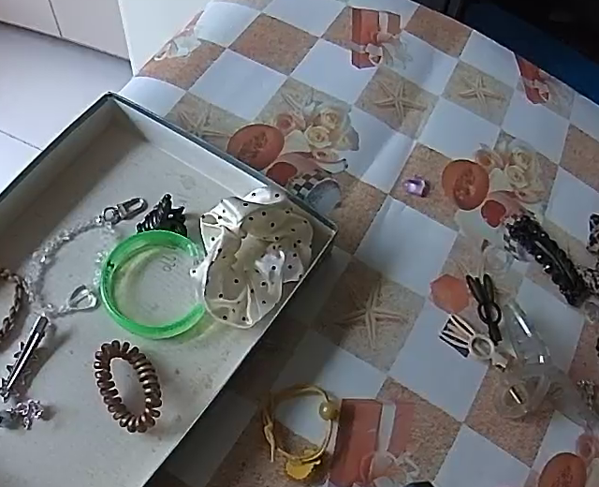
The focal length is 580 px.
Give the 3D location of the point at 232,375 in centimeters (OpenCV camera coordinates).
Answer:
(-4.0, 8.0, 34.5)

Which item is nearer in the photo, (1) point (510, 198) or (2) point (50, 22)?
(1) point (510, 198)

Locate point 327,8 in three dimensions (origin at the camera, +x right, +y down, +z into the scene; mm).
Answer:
(39, -239, 559)

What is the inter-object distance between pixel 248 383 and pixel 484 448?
17.1 centimetres

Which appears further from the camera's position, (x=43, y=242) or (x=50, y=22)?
(x=50, y=22)

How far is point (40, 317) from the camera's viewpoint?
350mm

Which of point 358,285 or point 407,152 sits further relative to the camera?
point 407,152

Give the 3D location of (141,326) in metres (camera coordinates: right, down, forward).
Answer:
(-0.102, 0.054, 0.361)

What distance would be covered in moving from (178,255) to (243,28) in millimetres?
253

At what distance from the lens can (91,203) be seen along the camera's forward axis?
0.410 metres

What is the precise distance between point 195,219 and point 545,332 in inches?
11.01

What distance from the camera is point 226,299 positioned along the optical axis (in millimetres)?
363

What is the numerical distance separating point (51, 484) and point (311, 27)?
46.1 centimetres

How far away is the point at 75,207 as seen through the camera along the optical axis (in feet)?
1.334

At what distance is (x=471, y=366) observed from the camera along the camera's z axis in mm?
393

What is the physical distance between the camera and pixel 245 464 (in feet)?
1.123

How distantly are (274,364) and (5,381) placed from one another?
18.0cm

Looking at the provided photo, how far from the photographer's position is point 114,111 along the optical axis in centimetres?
43.5

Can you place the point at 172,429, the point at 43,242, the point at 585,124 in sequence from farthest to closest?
1. the point at 585,124
2. the point at 43,242
3. the point at 172,429

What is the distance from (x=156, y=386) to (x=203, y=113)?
23.7cm

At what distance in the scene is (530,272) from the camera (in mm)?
438

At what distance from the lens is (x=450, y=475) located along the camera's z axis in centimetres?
35.5

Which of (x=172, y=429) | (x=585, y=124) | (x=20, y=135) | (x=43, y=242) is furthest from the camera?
(x=20, y=135)
